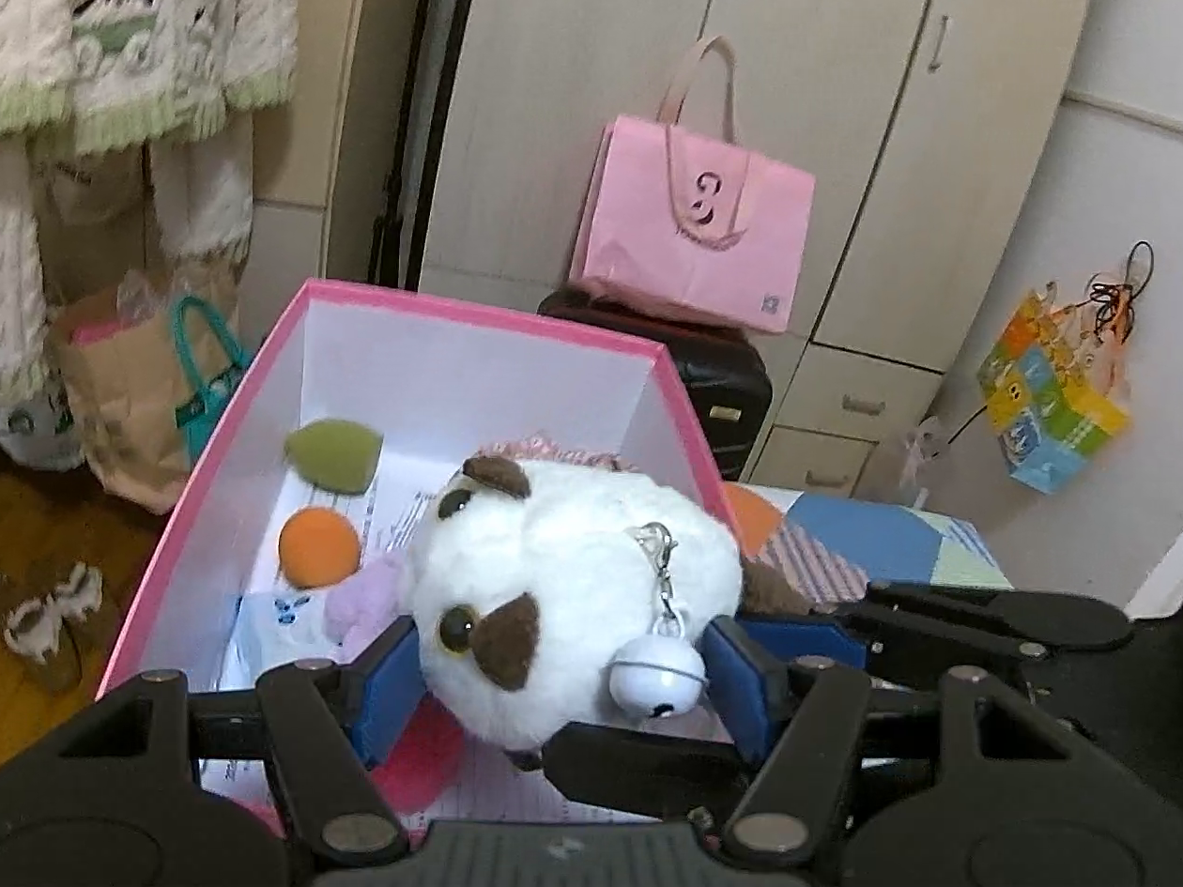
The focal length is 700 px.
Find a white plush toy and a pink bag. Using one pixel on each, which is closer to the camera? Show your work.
White plush toy: pixel (573, 582), depth ≈ 14.0 cm
Pink bag: pixel (695, 234), depth ≈ 93.5 cm
Compare the depths: 14.0 < 93.5
Answer: white plush toy
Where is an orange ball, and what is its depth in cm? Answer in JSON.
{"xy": [316, 546], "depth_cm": 30.5}
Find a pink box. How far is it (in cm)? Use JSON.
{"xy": [403, 300], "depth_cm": 36.3}
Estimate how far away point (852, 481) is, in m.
1.407
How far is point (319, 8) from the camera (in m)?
0.879
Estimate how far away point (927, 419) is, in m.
1.321
